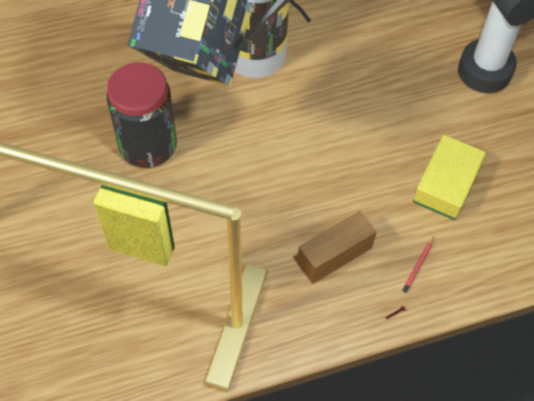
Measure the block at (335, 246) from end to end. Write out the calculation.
Actual span ≈ 10.2 cm
Edge pixels: (301, 268), (371, 225)
Apparent span = √((371 − 301)² + (268 − 225)²) = 82 px
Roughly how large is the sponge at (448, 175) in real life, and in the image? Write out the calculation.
Actual span ≈ 10.0 cm
Edge pixels: (433, 210), (464, 143)
Apparent span = √((464 − 433)² + (210 − 143)²) = 74 px
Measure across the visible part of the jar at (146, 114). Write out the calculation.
Actual span ≈ 7.7 cm
Edge pixels: (111, 121), (172, 109)
Apparent span = √((172 − 111)² + (121 − 109)²) = 62 px
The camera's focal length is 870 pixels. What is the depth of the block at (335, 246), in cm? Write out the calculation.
Depth = focal length × actual span ÷ apparent span = 870 × 10.2 ÷ 82 = 108.2 cm
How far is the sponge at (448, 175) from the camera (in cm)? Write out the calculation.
Depth = focal length × actual span ÷ apparent span = 870 × 10.0 ÷ 74 = 117.6 cm
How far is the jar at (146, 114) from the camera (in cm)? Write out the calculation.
Depth = focal length × actual span ÷ apparent span = 870 × 7.7 ÷ 62 = 108.0 cm
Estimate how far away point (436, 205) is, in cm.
112.2
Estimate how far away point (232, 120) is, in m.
1.20
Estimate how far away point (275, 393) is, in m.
1.75
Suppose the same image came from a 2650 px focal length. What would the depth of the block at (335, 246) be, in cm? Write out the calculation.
Depth = focal length × actual span ÷ apparent span = 2650 × 10.2 ÷ 82 = 329.6 cm
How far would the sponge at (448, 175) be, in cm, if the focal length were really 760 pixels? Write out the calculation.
Depth = focal length × actual span ÷ apparent span = 760 × 10.0 ÷ 74 = 102.7 cm
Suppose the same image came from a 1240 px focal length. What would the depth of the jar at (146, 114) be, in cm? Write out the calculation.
Depth = focal length × actual span ÷ apparent span = 1240 × 7.7 ÷ 62 = 154.0 cm
